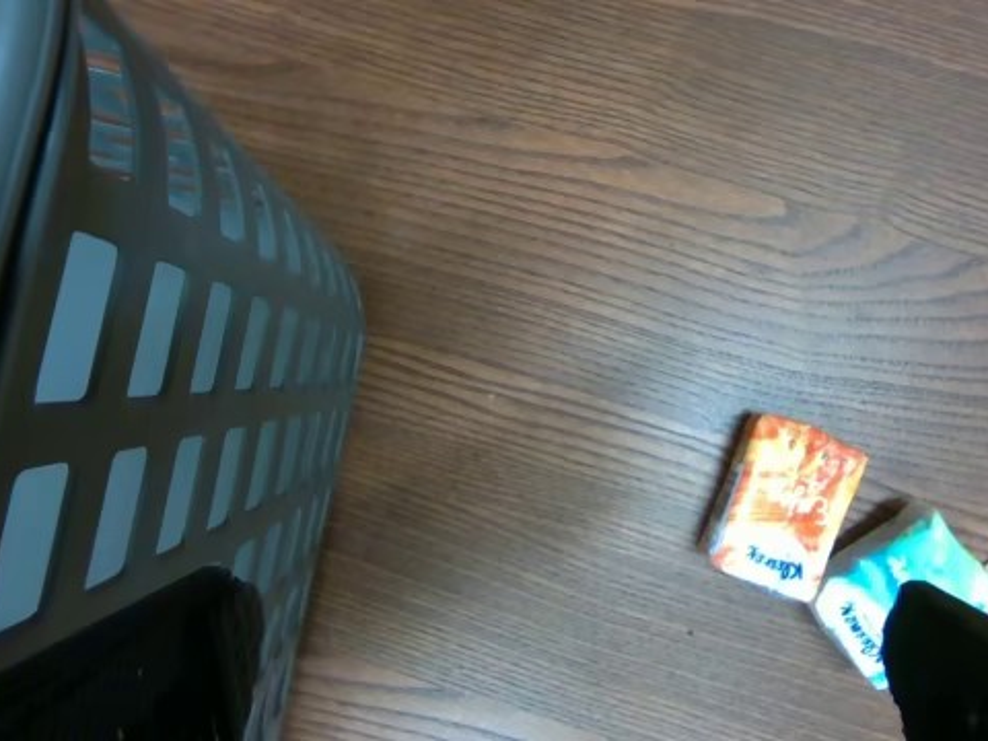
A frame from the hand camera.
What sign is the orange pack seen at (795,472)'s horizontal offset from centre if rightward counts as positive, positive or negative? positive
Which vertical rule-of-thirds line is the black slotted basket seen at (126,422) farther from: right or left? right
